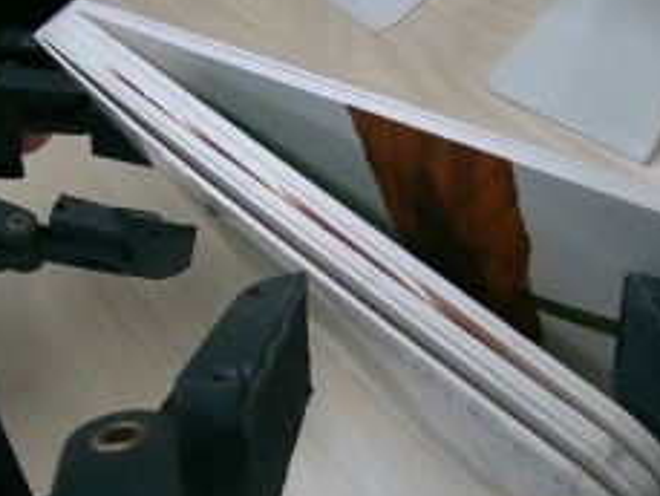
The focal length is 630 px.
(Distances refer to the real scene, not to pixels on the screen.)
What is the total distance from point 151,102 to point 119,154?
0.072m

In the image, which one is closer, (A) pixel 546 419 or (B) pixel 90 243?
(A) pixel 546 419

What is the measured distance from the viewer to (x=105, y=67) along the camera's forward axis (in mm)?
184

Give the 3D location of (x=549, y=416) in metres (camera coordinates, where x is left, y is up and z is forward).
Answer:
(-0.029, -0.022, 0.079)

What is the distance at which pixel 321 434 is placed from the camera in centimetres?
22.9

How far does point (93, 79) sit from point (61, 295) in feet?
0.553

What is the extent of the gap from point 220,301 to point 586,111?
0.173 metres

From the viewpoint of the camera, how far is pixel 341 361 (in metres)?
0.239

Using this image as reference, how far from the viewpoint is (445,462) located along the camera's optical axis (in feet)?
0.669

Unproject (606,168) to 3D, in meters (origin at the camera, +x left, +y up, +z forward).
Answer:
(-0.106, 0.030, 0.229)

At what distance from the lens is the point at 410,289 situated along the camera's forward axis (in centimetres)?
9.8

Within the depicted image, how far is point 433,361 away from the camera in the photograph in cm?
9.2

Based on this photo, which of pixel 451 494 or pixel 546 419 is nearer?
pixel 546 419

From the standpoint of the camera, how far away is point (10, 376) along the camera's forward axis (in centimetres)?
31.5

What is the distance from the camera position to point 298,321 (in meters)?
0.093

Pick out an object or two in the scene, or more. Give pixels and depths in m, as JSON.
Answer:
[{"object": "thick pages", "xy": [433, 321], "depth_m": 0.092}]

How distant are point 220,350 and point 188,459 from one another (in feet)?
0.044

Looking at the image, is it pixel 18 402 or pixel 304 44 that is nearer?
pixel 18 402
